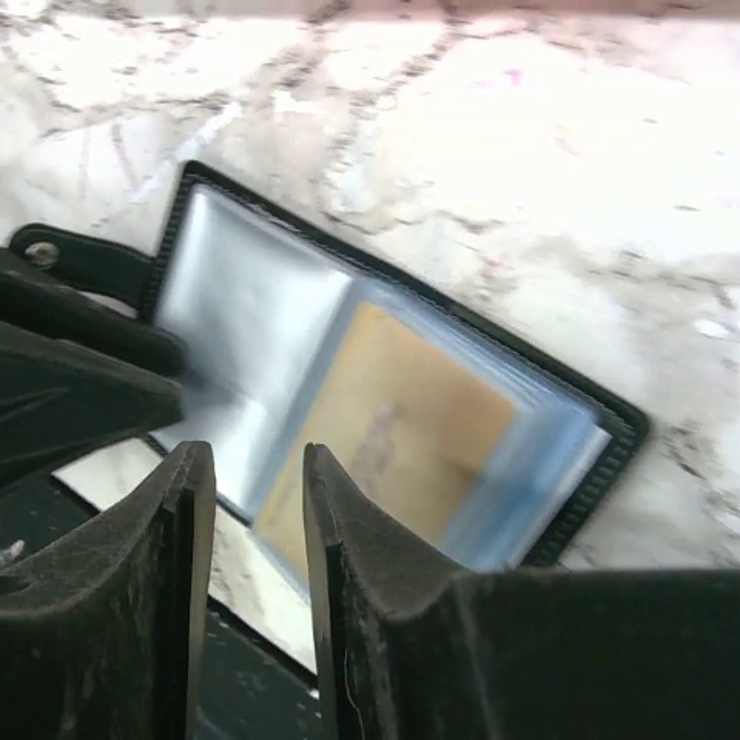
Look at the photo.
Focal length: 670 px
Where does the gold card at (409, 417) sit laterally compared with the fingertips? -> The lateral move that lines the hand up with the gold card at (409, 417) is 40mm to the right.
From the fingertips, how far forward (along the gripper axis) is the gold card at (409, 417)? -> In the gripper's forward direction, the gap from the tips to the gold card at (409, 417) measures 26mm.
